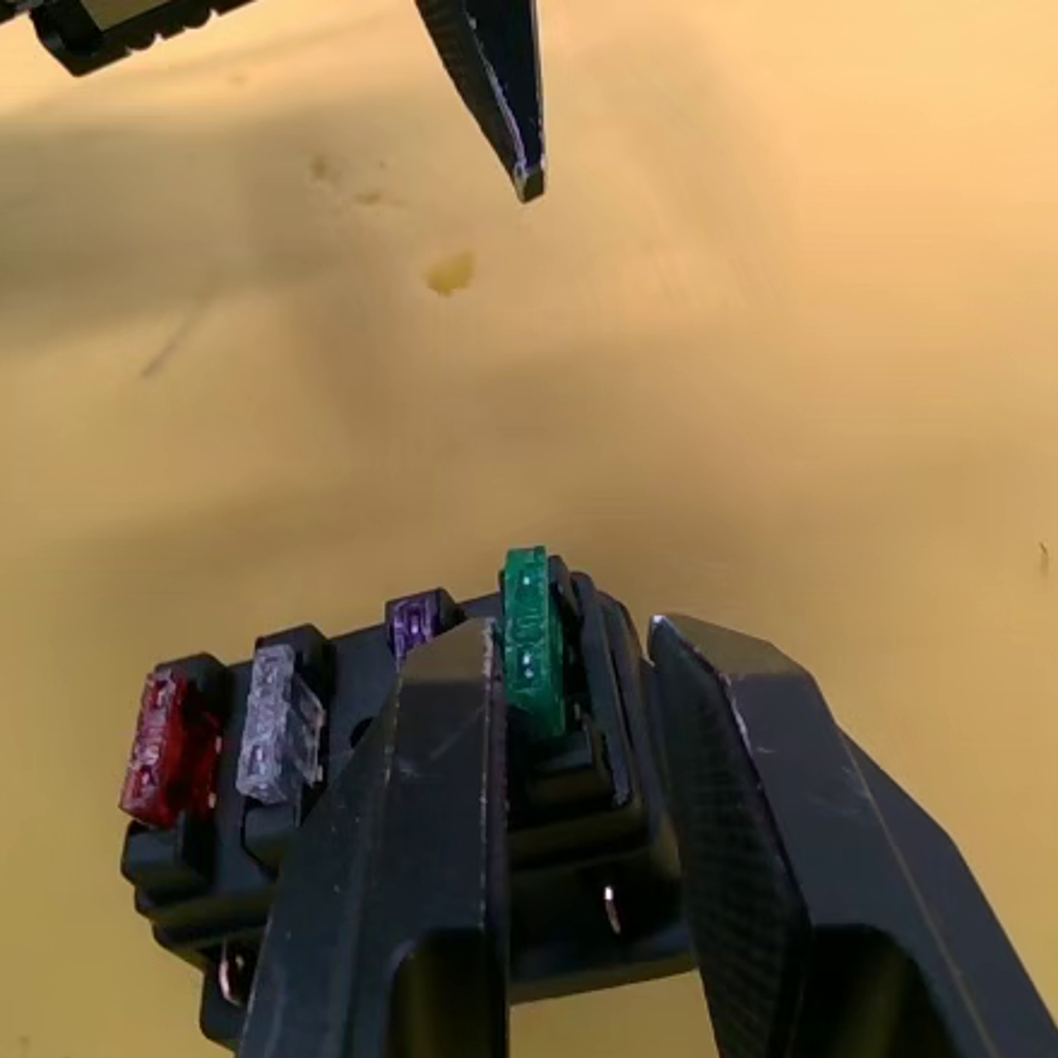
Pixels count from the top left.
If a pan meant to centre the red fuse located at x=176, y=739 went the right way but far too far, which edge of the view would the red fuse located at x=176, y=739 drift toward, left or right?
right
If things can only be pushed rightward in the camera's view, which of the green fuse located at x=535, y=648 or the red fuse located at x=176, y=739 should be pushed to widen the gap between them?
the green fuse
